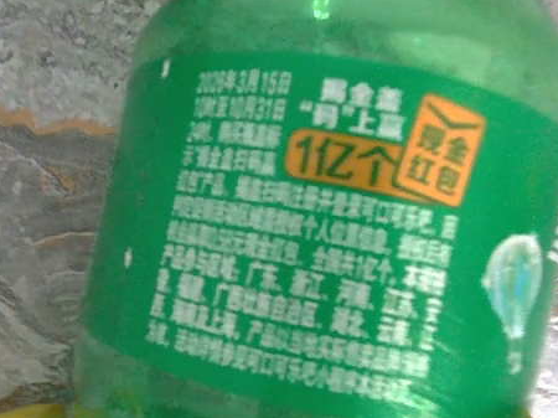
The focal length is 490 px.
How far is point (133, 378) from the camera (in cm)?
6.6
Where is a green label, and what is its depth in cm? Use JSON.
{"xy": [330, 238], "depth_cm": 5.9}
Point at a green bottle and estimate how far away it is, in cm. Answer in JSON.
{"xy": [355, 122], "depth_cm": 5.9}
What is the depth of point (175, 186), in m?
0.065
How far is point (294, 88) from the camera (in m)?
0.060
